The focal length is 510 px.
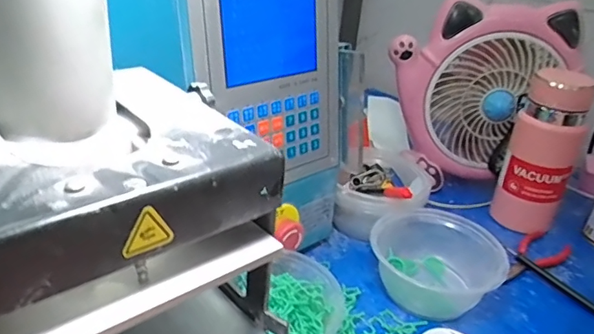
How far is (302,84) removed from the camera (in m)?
0.491

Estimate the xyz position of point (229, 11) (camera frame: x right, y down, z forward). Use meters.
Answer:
(-0.055, -0.128, 0.417)

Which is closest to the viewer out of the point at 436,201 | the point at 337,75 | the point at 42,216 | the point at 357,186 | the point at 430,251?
the point at 42,216

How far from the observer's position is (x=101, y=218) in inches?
7.23

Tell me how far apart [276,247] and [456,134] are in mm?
519

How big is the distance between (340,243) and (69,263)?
45.9cm

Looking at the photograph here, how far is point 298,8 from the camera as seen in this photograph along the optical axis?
0.465 metres

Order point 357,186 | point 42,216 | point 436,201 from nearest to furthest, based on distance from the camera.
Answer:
1. point 42,216
2. point 357,186
3. point 436,201

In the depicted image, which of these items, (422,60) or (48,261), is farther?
(422,60)

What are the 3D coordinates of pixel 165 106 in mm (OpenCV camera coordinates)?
(-70, -32, 269)

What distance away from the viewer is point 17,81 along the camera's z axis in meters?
0.221

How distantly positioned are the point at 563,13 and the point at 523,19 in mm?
46

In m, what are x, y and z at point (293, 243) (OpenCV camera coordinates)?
(-0.003, 0.078, 0.512)

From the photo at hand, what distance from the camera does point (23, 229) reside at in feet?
0.551

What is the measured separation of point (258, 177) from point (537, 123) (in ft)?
1.537

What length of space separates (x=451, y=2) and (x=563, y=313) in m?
0.394

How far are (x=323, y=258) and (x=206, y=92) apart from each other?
328 millimetres

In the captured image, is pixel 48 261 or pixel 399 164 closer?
pixel 48 261

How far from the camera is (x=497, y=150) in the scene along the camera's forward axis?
0.702 meters

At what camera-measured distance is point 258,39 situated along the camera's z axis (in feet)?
1.457

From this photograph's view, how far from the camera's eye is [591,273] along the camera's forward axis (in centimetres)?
59.8

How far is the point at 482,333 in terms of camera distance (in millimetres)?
497

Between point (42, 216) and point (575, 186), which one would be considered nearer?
point (42, 216)
